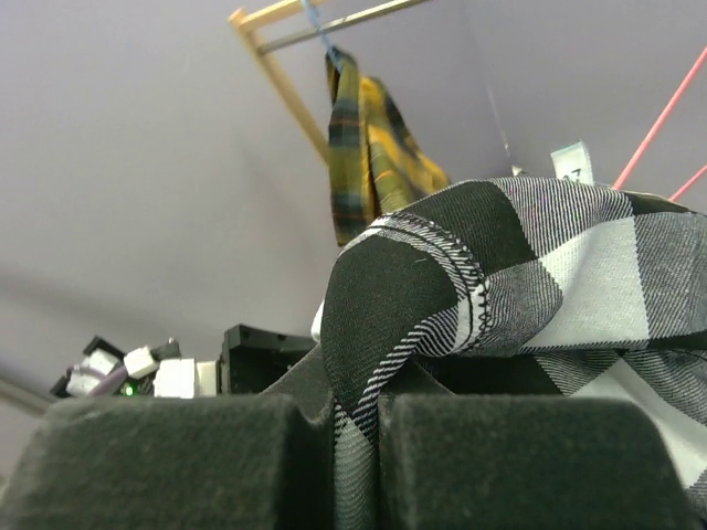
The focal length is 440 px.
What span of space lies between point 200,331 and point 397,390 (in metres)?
0.839

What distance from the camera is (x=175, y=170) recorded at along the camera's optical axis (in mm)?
690

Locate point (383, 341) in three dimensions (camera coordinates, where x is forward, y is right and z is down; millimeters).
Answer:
(85, 4, 14)

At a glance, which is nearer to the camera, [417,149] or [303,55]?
[417,149]

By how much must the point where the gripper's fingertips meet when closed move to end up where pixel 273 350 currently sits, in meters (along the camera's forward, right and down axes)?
(0.224, -0.074, 0.053)

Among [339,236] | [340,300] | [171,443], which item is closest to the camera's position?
[171,443]

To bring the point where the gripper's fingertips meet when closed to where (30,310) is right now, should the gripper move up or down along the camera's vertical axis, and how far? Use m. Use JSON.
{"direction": "down", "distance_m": 0.048}

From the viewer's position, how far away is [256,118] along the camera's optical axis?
72.2cm

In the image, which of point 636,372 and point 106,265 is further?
point 106,265

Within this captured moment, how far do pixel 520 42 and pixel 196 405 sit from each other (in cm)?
88.5

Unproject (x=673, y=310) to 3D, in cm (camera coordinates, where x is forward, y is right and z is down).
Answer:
(10.3, 7.5, 1.0)

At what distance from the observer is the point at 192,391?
0.298m

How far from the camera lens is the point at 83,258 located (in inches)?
27.08

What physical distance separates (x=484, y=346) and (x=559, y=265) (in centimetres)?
2.7

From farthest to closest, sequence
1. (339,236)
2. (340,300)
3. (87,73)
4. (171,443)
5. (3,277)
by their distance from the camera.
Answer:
(3,277), (87,73), (339,236), (340,300), (171,443)

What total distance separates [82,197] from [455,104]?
2.294 ft

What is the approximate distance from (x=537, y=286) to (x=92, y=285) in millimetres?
781

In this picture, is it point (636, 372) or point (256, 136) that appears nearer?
point (636, 372)

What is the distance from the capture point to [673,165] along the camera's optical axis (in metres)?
0.667

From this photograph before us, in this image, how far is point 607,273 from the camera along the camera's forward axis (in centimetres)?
10.6

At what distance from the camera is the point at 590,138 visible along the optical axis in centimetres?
77.8

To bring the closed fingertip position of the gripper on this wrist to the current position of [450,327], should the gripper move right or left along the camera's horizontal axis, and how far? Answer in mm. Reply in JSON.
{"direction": "right", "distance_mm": 20}

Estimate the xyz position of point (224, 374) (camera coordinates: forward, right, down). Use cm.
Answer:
(34.7, -10.9, 8.4)

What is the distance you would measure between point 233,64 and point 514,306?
2.286 feet

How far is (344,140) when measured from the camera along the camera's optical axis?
0.427 meters

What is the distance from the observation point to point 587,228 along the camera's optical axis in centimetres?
10.5

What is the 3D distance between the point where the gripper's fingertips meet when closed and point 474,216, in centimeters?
6.3
